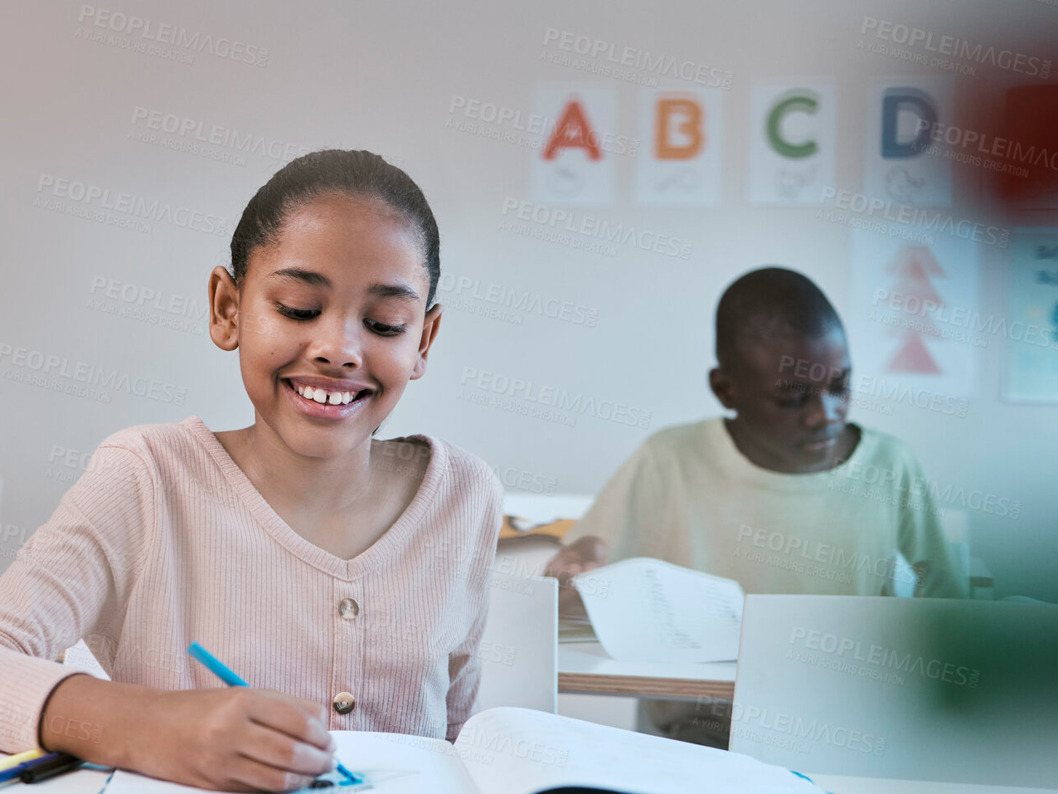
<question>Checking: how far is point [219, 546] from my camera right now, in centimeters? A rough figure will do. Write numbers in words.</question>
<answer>One hundred twenty-five centimetres</answer>
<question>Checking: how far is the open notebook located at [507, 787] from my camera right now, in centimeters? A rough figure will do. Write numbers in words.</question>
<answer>Eighty-nine centimetres</answer>
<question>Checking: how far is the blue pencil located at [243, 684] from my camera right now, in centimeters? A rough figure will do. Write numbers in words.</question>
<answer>Ninety-five centimetres</answer>
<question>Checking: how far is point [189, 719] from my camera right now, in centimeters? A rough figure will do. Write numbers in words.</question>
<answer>Ninety-three centimetres</answer>
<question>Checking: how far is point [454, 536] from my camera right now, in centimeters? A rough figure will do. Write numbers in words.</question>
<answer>One hundred thirty-two centimetres</answer>
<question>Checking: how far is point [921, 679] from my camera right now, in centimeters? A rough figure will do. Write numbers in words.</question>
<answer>Forty-nine centimetres</answer>
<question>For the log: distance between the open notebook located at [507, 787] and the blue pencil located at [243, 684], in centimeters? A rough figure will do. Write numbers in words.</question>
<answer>Sixteen centimetres</answer>
